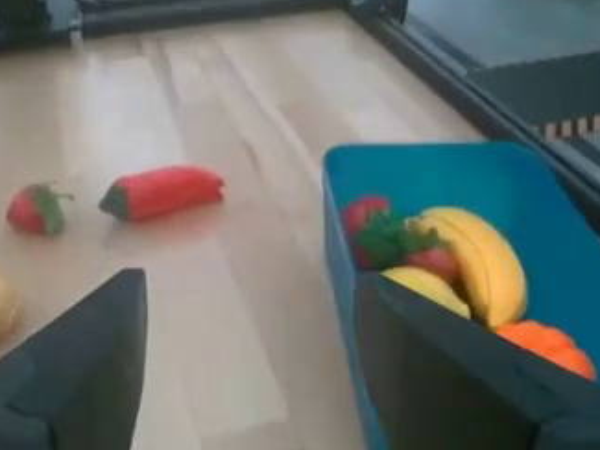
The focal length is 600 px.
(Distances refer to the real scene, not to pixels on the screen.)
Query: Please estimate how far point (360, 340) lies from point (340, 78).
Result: Around 505 millimetres
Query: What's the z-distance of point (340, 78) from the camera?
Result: Around 584 millimetres
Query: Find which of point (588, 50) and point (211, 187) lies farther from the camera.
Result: Point (588, 50)
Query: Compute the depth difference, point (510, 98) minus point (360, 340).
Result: Around 2150 millimetres
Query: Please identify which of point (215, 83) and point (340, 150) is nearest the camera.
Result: Point (340, 150)
